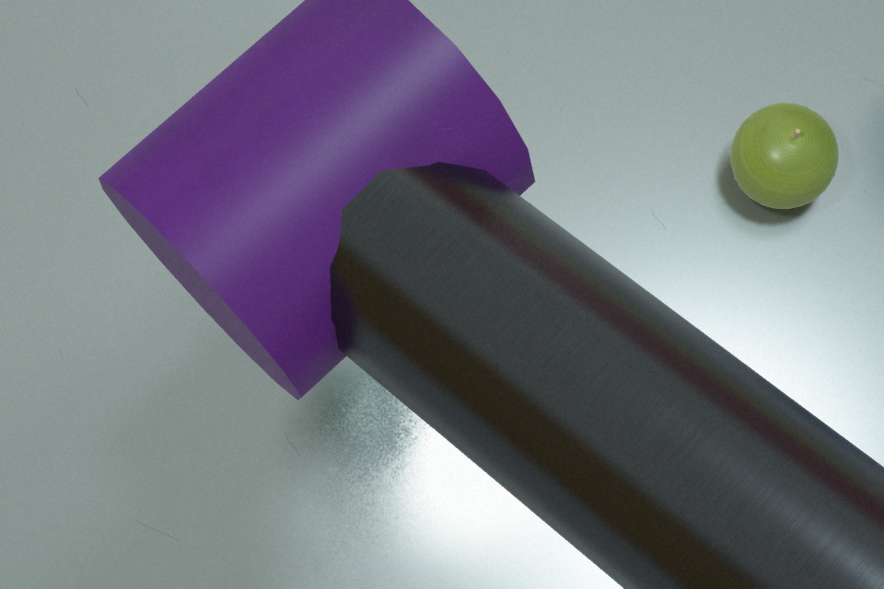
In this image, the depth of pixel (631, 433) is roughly 37.1 cm.
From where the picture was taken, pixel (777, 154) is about 86.2 cm away.
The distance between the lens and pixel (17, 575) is 85.8 cm.
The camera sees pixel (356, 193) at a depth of 40.7 cm.
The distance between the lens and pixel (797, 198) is 87.4 cm.
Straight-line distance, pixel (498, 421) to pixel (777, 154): 51.7 cm.
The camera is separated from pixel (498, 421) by 38.8 cm.
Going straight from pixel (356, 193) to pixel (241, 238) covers 3.3 cm.
